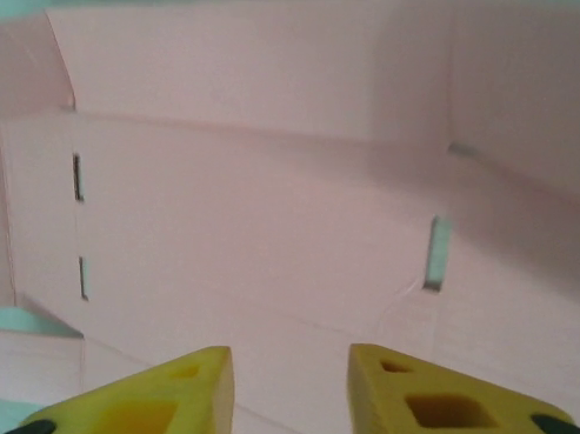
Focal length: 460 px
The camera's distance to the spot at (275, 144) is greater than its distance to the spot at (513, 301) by 2.5 cm.
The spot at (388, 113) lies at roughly 12.4 cm from the camera.
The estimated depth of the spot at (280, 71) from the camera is 13.7 cm.
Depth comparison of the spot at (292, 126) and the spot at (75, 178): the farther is the spot at (75, 178).
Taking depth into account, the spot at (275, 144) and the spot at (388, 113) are 3.7 cm apart.
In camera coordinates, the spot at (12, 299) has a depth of 23.4 cm.
